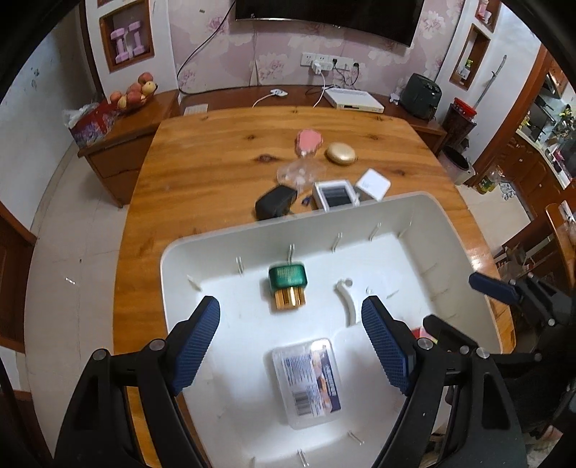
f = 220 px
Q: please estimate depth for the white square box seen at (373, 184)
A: Estimated at 31.2 cm.
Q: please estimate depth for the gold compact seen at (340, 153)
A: Estimated at 35.6 cm.
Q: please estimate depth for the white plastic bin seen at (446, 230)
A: Estimated at 22.1 cm.
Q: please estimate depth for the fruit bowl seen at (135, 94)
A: Estimated at 66.2 cm.
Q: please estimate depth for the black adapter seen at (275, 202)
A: Estimated at 27.9 cm.
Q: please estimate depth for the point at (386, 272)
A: Estimated at 27.0 cm.
